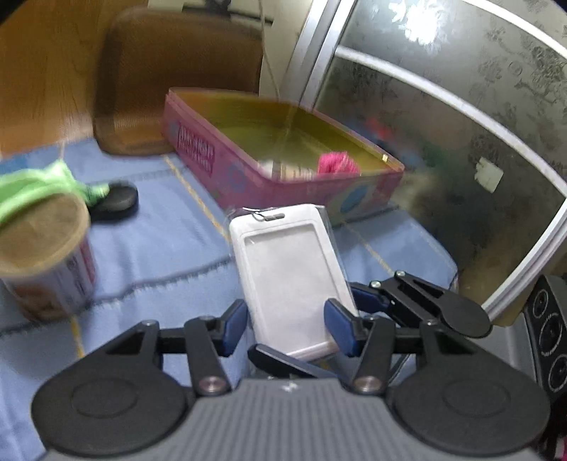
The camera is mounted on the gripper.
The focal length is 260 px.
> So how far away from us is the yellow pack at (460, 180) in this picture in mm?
yellow pack not visible
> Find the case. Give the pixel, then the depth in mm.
(291, 280), 141 millimeters
